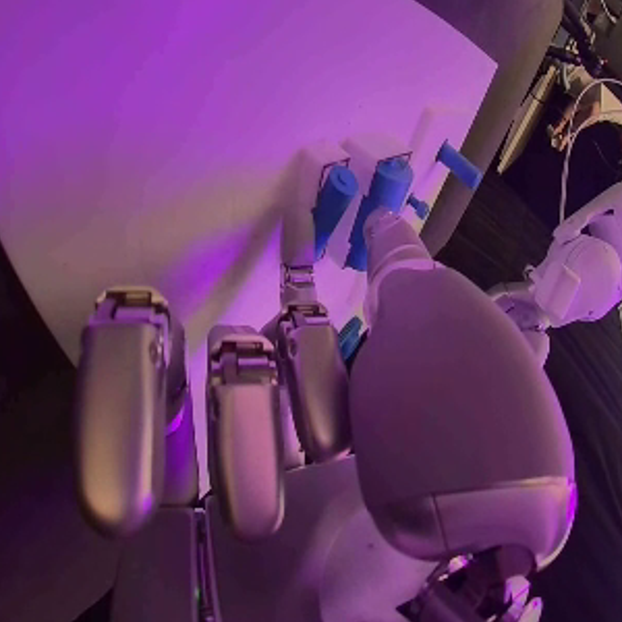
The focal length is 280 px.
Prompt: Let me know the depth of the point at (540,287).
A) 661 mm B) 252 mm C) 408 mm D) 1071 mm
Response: B) 252 mm

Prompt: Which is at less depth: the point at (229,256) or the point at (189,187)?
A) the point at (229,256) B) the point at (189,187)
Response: B) the point at (189,187)

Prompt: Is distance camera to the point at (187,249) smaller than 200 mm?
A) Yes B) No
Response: A) Yes

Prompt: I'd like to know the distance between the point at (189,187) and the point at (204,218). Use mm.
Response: 14 mm

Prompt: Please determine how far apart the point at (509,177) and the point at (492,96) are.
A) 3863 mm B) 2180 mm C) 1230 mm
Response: B) 2180 mm

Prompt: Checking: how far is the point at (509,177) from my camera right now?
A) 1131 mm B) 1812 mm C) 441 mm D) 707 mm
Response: B) 1812 mm

